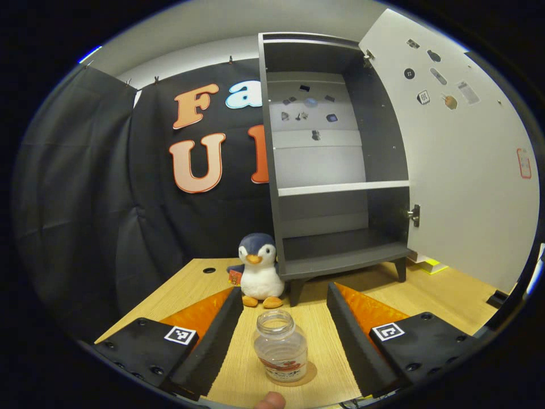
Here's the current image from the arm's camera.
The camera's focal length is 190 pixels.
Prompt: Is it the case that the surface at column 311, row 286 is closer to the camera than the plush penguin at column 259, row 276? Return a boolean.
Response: false

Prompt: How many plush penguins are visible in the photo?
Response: There is one plush penguin visible in the photo.

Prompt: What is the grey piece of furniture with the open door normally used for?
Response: It is a cabinet, which is normally used for storing items.

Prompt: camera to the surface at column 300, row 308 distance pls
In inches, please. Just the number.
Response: 16.4

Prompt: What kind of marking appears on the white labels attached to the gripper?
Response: The labels bear black-and-white square patterns that resemble fiducial markers.

